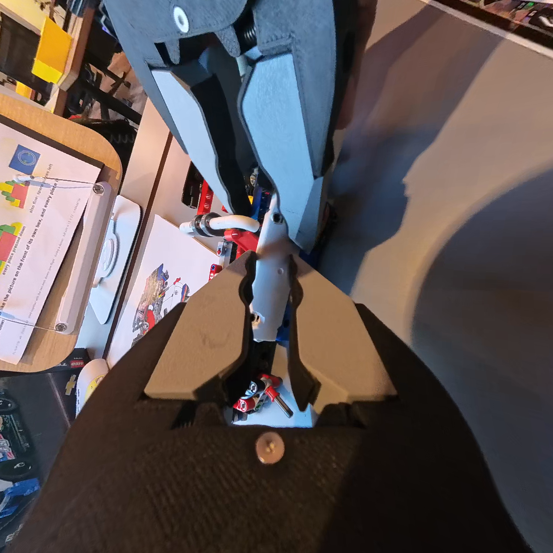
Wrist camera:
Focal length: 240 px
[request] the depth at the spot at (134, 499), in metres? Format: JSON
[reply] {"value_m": 0.042}
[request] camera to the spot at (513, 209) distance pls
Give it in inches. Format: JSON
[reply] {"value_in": 4.6}
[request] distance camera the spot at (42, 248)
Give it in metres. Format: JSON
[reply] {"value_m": 0.311}
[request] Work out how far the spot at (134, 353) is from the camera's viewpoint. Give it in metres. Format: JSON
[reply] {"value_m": 0.074}
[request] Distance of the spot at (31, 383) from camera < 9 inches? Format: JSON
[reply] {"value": false}
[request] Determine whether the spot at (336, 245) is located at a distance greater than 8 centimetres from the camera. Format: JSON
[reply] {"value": true}
